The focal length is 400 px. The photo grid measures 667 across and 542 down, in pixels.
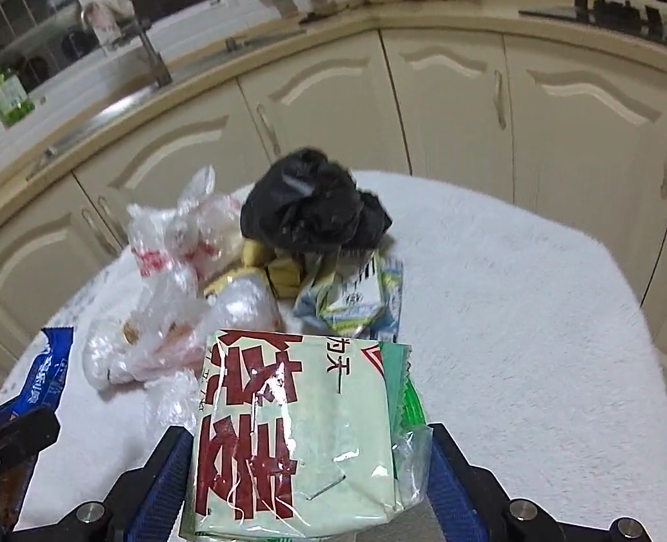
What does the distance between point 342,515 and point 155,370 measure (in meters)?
0.174

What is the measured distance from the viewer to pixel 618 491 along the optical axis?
0.115 meters

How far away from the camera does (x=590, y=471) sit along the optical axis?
0.416 ft

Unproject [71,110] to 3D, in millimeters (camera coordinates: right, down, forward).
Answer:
(-794, -537, 979)

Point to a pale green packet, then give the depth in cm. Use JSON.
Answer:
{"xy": [292, 439], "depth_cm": 9.6}

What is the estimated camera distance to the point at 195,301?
0.744 feet

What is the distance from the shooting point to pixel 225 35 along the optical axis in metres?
1.154

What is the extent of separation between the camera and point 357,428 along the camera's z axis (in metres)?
0.099

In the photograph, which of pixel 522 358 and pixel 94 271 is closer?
pixel 522 358

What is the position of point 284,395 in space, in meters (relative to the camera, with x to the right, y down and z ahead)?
(-0.013, 0.033, 0.103)

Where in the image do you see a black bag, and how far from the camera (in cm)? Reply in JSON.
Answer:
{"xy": [311, 203], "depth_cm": 20.2}

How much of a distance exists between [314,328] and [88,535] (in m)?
0.184

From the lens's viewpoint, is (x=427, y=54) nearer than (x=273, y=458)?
No

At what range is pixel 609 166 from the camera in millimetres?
579

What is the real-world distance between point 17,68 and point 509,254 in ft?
4.811

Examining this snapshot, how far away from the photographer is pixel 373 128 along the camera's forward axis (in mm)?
1003

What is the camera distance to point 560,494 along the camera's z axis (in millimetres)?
126

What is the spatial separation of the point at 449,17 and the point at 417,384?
794 millimetres

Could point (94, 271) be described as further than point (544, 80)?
Yes
